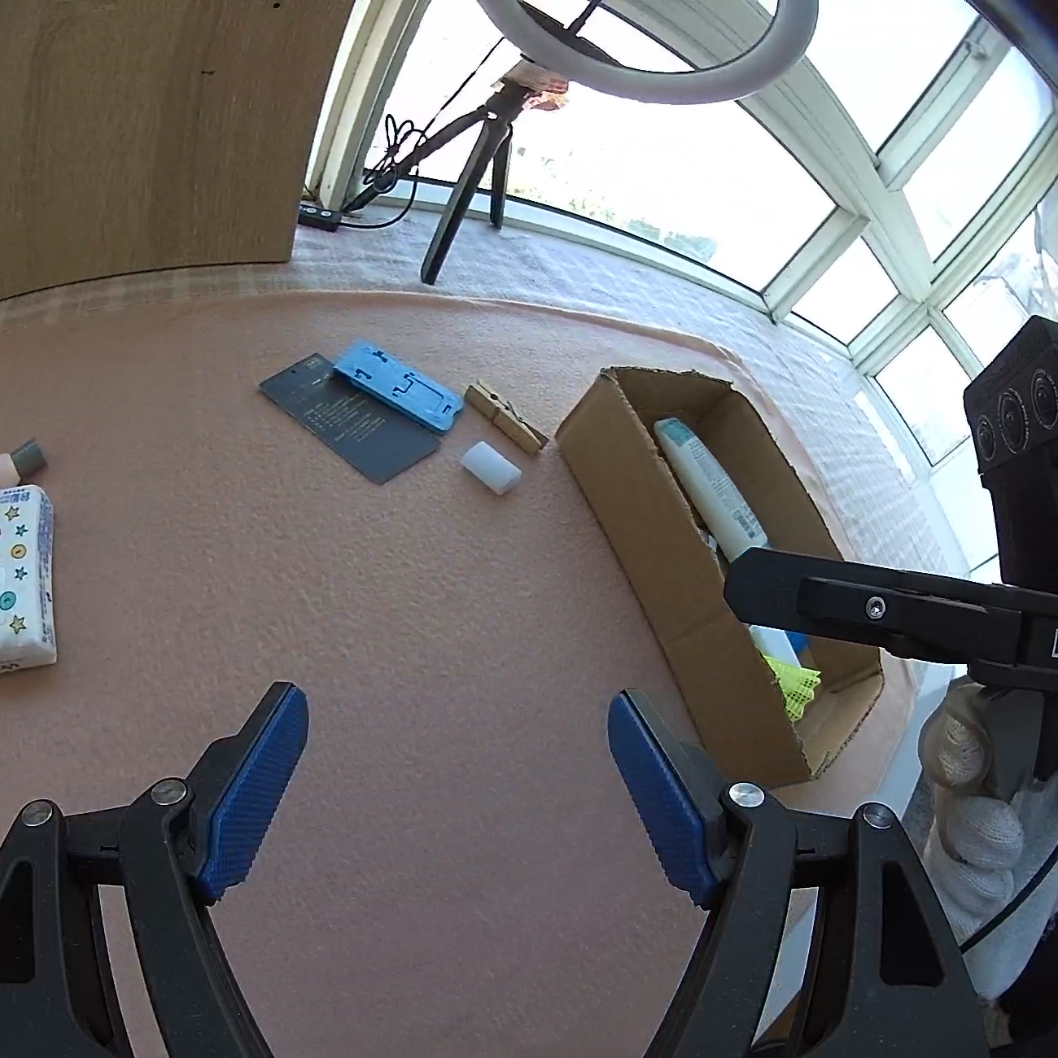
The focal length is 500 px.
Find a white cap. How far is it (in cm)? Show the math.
Position in the image: (491, 465)
Opposite edges: (468, 450), (514, 487)
Size in the image = √((514 − 468)² + (487 − 450)²) = 59 px
True size ≈ 3.3 cm
Distance = focal length × true size / size in the image = 500 × 3.3 / 59 = 28.0 cm
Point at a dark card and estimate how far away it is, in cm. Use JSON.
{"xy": [350, 428], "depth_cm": 26.0}
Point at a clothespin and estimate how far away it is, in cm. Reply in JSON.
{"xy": [504, 417], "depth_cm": 29.7}
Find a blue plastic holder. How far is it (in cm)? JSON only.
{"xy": [398, 384], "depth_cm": 28.1}
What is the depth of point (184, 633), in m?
0.182
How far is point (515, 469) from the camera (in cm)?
27.6
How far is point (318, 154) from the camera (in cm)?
33.4
